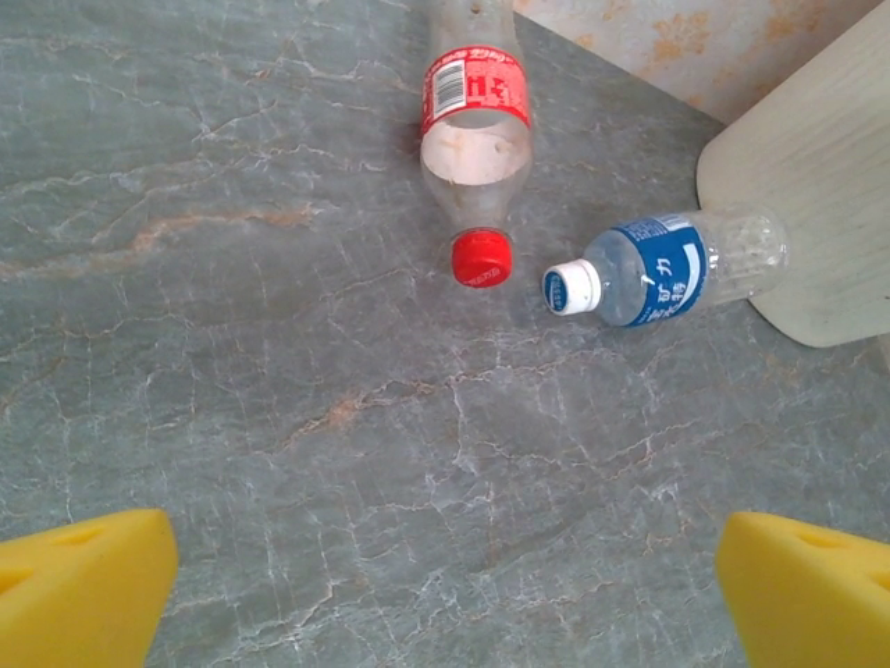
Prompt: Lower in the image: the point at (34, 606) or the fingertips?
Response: The point at (34, 606)

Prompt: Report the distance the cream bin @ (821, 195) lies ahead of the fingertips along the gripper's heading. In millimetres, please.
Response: Approx. 310 millimetres

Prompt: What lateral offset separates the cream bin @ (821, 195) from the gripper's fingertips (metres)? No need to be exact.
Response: Right by 0.26 metres

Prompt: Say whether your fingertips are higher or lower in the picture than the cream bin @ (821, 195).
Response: Lower

